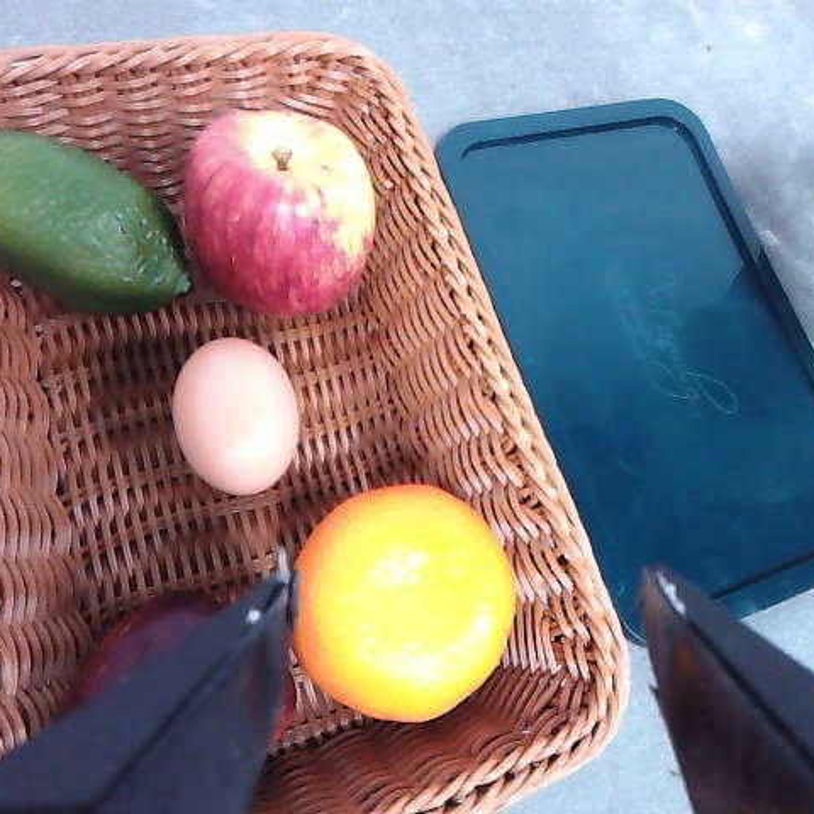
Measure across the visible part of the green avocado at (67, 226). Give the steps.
Real size: about 5.1 cm
Edge pixels: (34, 286), (104, 161)
Size in pixels = sqrt((104 - 34)^2 + (286 - 161)^2) = 143 px
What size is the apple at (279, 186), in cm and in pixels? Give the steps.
Real size: about 7.6 cm
Edge pixels: (279, 111), (279, 314)
Size in pixels = 314 - 111 = 203 px
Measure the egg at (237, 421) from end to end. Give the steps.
Real size: about 5.8 cm
Edge pixels: (217, 339), (255, 492)
Size in pixels = sqrt((255 - 217)^2 + (492 - 339)^2) = 158 px
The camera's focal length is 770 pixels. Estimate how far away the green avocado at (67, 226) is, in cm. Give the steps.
Depth = focal length * real size / size in pixels = 770 * 5.1 / 143 = 27.5 cm
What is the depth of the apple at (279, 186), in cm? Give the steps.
Depth = focal length * real size / size in pixels = 770 * 7.6 / 203 = 28.8 cm
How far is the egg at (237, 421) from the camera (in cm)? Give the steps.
Depth = focal length * real size / size in pixels = 770 * 5.8 / 158 = 28.3 cm
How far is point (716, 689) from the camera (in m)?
0.095
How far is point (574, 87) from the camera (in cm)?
43.6
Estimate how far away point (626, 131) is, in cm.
43.2
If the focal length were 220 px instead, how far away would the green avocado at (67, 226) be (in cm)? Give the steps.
Depth = focal length * real size / size in pixels = 220 * 5.1 / 143 = 7.8 cm
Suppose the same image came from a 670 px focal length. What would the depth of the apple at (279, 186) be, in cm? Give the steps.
Depth = focal length * real size / size in pixels = 670 * 7.6 / 203 = 25.1 cm
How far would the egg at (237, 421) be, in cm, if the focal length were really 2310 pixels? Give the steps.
Depth = focal length * real size / size in pixels = 2310 * 5.8 / 158 = 84.8 cm
